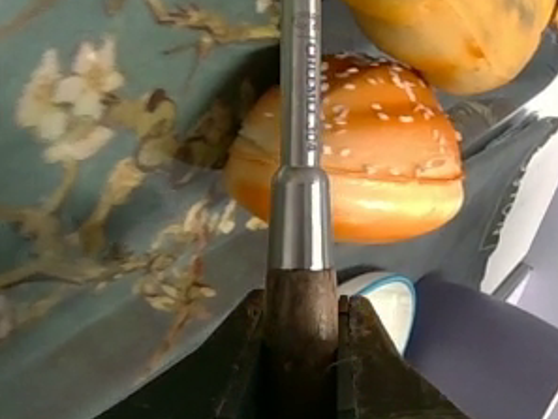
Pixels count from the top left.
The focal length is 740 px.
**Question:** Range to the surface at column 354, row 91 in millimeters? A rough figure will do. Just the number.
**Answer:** 167

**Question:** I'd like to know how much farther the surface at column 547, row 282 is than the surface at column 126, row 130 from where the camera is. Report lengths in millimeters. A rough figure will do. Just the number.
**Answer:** 718

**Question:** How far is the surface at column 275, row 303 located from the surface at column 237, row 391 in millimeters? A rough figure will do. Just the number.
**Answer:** 21

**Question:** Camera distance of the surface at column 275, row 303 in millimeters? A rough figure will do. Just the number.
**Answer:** 112

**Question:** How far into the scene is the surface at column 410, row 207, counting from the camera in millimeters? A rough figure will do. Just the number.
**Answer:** 171

